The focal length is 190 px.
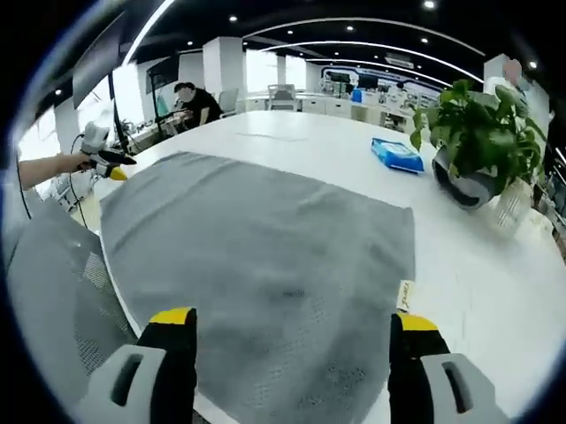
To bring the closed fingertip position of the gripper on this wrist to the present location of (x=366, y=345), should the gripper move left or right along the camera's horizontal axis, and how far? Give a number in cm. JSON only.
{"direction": "right", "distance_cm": 5.4}

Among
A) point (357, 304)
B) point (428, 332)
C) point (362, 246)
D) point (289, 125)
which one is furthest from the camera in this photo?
point (289, 125)

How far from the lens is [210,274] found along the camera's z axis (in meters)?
0.184

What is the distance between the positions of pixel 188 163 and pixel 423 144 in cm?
96.6

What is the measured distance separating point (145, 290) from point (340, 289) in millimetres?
220

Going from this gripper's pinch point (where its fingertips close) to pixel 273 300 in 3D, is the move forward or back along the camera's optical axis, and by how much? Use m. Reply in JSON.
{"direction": "forward", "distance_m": 0.036}

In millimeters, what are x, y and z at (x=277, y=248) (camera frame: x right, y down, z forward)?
(-15, 28, 213)

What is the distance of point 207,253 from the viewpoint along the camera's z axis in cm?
20.5

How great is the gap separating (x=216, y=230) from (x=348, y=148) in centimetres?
42.9

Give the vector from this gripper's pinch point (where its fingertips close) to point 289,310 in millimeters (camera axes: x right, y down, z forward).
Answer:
(-12, 23, 28)

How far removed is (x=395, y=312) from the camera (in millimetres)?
146

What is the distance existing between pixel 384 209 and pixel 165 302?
1.054ft

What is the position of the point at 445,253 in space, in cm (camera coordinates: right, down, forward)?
(21.9, 4.2, 19.4)

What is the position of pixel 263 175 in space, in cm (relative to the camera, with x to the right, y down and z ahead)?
(-5.1, -9.5, 35.1)

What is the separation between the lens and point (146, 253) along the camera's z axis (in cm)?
20.0

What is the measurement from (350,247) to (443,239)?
163 mm

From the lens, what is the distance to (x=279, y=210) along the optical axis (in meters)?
0.267

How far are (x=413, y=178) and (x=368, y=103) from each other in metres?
2.914

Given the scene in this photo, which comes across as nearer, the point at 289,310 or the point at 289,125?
the point at 289,310

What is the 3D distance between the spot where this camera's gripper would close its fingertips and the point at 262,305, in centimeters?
5.3

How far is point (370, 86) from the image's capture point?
391.5 cm

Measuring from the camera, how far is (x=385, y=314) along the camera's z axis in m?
0.146

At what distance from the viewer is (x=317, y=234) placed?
0.750 feet

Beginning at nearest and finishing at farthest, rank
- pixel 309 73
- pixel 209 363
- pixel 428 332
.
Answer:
1. pixel 428 332
2. pixel 209 363
3. pixel 309 73

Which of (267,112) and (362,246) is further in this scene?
(267,112)

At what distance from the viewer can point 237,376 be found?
0.107 m

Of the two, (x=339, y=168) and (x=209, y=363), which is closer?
(x=209, y=363)
